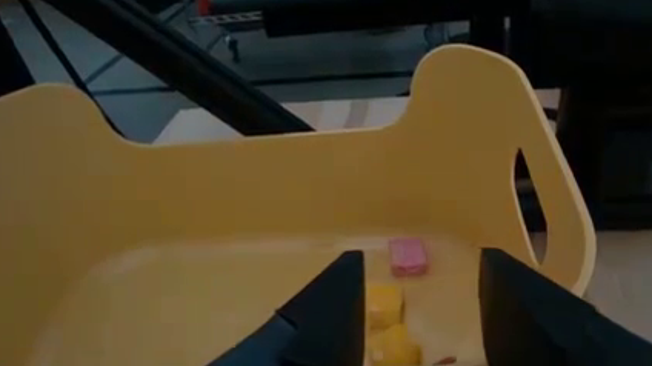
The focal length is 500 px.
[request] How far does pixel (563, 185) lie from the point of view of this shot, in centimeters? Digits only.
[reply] 14.7
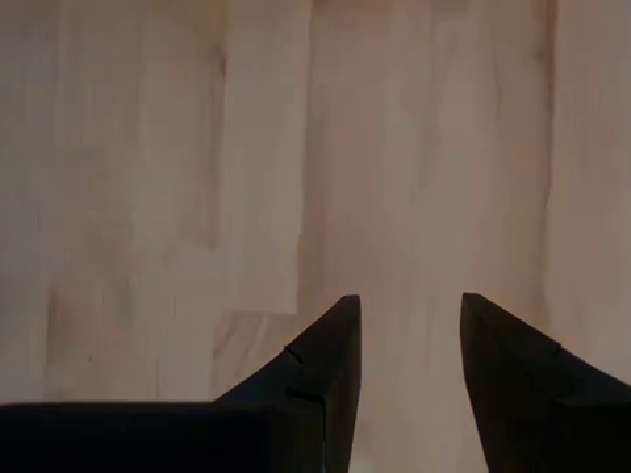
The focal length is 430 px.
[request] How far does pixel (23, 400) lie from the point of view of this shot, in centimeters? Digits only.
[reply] 25.5
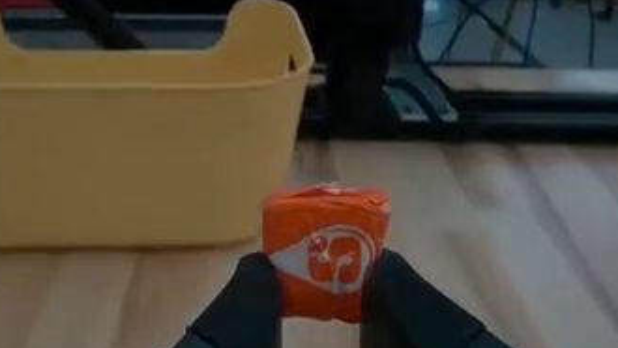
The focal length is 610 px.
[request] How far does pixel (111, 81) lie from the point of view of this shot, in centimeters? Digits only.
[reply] 47.6
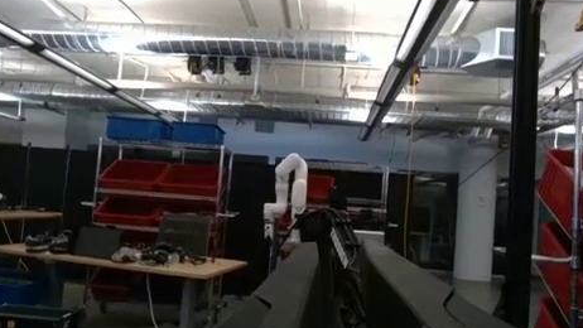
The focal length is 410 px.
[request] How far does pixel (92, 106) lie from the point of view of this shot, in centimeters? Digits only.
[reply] 505.8
